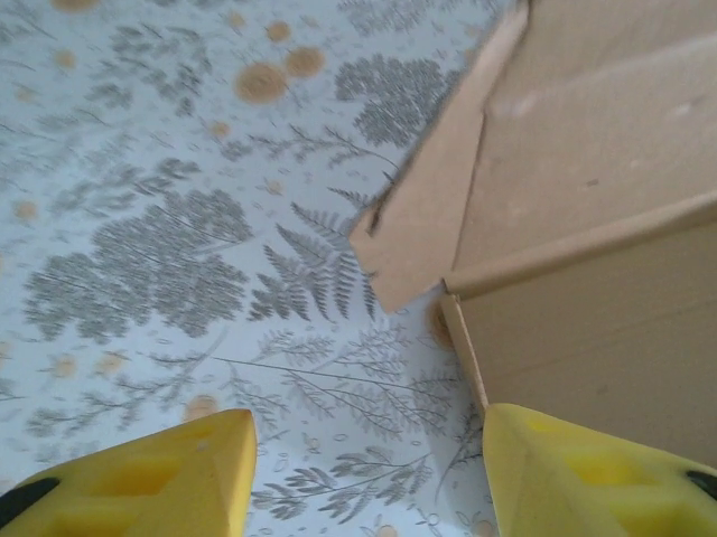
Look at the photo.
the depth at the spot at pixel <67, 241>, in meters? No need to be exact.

0.30

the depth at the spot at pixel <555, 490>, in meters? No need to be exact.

0.06

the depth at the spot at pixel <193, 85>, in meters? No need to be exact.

0.34

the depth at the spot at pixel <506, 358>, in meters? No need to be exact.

0.28

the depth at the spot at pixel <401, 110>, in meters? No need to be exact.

0.35

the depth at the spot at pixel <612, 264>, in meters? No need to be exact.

0.29

